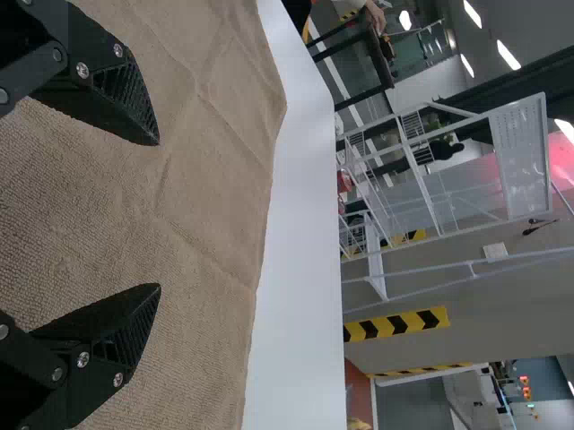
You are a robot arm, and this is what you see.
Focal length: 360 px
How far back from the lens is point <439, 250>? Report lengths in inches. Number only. 93.4
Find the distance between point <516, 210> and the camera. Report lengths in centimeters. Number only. 175.5
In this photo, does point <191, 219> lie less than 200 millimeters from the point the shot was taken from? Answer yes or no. No
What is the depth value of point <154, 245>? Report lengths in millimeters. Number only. 288
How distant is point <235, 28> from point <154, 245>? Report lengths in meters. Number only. 0.438
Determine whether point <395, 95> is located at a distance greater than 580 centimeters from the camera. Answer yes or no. Yes
